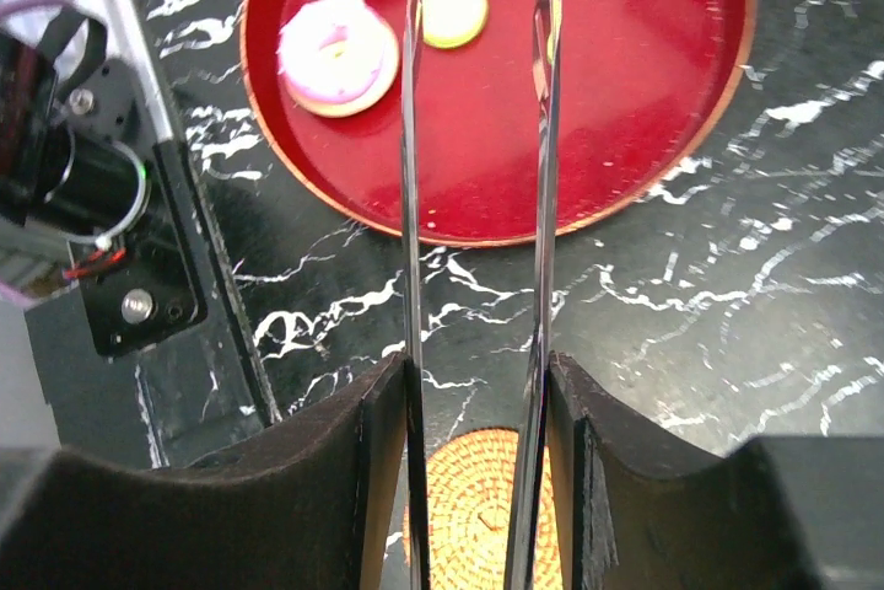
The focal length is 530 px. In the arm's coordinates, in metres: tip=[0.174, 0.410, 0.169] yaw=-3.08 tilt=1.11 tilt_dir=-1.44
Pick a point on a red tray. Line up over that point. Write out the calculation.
Red tray: pixel (656, 52)
Going straight down, the gripper lands at: (520, 394)
Error right in the picture ≈ 0.085 m
Error up in the picture ≈ 0.199 m
Picture right, in the arm's axes = (cos(yaw), sin(yaw)) = (cos(-3.08), sin(-3.08)) = (-0.998, -0.062)
Picture up, in the arm's axes = (-sin(yaw), cos(yaw)) = (0.062, -0.998)
Move = error right · picture right + error up · picture up = 0.085 · (-0.998, -0.062) + 0.199 · (0.062, -0.998) = (-0.072, -0.204) m
Target = tip + move = (0.174, 0.410) + (-0.072, -0.204) = (0.102, 0.206) m
Length of the move = √((-0.072)² + (-0.204)²) = 0.216 m
Lined up to begin with (within 0.02 m)? 0.216 ≥ 0.02, so no
